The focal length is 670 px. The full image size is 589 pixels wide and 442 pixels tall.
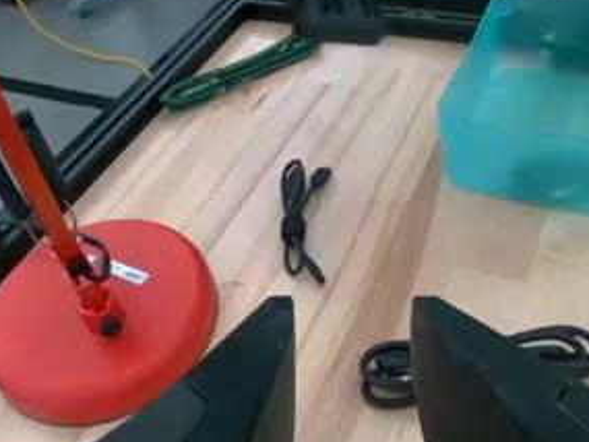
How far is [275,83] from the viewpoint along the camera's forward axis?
2.015 ft

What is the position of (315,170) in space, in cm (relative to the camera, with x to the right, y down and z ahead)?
(1.6, -3.9, 52.0)

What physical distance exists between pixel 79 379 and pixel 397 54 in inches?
16.12

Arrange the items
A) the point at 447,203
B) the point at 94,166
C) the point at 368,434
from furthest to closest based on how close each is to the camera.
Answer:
the point at 94,166
the point at 447,203
the point at 368,434

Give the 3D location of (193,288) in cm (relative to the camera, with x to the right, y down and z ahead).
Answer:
(-6.3, 4.2, 41.8)

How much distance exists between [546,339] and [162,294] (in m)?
0.227

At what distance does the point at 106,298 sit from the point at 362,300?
15.7cm

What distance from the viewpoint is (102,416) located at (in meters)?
0.383

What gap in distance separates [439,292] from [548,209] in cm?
10.7

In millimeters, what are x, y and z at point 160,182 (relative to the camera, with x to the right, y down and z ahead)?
(-107, -30, 534)

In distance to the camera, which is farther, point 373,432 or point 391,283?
point 391,283

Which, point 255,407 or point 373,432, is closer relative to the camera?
point 255,407

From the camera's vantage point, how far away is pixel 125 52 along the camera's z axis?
8.266 feet

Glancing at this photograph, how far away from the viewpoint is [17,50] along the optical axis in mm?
2632

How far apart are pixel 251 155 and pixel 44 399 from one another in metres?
0.249

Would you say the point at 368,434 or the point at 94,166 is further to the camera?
the point at 94,166

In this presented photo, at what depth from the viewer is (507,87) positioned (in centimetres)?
56.4

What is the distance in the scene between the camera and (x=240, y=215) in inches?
19.47

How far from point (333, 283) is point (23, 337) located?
19.4 cm

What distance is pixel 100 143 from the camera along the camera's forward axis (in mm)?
554

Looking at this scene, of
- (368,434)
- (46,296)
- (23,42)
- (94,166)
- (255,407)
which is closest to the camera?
(255,407)

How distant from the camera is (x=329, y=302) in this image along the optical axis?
1.402 ft

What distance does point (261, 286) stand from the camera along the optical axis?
0.444 meters
